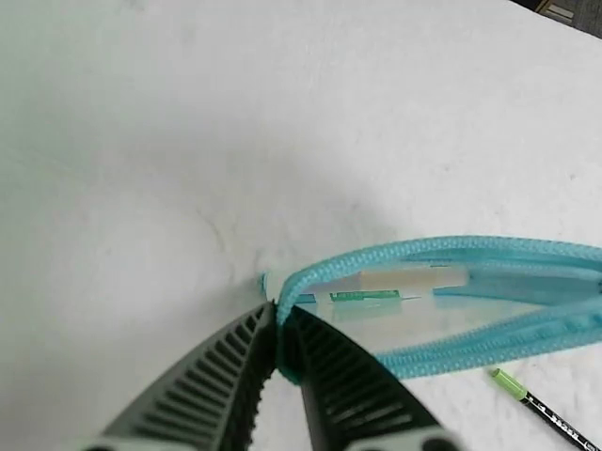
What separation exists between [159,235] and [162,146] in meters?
0.061

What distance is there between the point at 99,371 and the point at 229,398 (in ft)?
0.656

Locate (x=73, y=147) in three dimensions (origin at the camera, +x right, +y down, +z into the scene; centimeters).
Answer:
(-15.0, -5.3, 28.2)

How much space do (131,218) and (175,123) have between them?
70 millimetres

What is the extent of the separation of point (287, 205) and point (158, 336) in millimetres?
116

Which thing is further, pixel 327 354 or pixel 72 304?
pixel 72 304

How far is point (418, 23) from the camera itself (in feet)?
1.008

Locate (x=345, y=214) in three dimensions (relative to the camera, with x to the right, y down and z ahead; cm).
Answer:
(3.0, -0.9, 28.5)

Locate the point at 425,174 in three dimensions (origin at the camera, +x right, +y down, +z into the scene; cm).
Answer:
(8.6, -3.7, 29.2)

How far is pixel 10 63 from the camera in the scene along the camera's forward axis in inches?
11.36

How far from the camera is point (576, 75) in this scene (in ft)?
1.015

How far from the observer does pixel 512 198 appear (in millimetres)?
293

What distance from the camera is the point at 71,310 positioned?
26.1cm

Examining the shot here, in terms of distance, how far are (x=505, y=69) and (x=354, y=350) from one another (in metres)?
0.278

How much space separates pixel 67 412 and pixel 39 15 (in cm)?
26.6

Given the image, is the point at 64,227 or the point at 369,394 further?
the point at 64,227

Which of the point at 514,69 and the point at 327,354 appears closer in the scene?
the point at 327,354

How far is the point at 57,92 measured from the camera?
288mm

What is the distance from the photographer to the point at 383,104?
297mm

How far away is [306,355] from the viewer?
112mm

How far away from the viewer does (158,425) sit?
8.5cm
